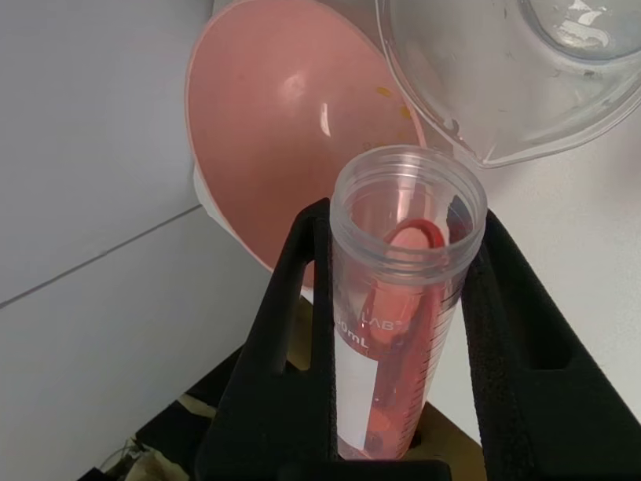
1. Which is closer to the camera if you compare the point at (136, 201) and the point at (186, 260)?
point at (136, 201)
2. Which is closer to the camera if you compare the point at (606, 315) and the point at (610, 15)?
point at (610, 15)
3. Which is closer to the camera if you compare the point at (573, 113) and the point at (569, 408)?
point at (569, 408)
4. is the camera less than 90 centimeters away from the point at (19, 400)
yes
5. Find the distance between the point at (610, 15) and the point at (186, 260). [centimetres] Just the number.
42.8
